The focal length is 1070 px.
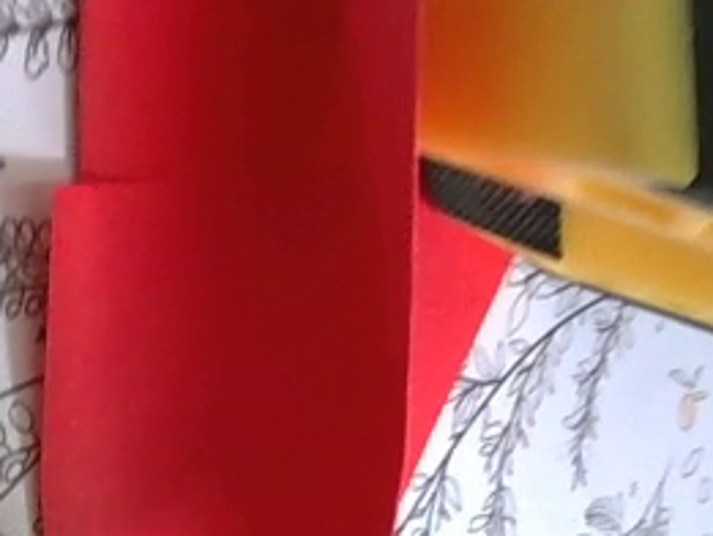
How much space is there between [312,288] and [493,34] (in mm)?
29

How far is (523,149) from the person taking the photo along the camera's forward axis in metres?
0.098

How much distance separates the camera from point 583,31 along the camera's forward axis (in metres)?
0.093

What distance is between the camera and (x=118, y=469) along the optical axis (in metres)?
0.098

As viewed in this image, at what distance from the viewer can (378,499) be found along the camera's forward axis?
99mm

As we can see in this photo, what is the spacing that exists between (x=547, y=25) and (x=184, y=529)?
5.7 cm

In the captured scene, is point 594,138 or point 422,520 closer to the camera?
point 594,138

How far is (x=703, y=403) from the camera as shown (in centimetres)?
24.6

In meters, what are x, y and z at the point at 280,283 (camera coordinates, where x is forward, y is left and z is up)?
(0.101, 0.007, -0.002)

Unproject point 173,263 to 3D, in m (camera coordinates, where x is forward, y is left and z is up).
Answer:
(0.100, 0.017, 0.000)

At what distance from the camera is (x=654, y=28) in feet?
0.286

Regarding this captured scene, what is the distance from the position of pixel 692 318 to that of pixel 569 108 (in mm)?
73

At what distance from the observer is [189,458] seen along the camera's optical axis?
99mm

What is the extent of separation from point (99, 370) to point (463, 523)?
0.082 metres

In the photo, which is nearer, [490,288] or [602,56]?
[602,56]

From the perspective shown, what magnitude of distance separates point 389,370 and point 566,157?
0.025m

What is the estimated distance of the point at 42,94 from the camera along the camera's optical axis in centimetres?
10.2

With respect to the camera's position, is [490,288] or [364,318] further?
[490,288]

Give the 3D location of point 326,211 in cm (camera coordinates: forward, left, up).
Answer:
(10.1, 0.3, 0.5)

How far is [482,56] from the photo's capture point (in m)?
0.103
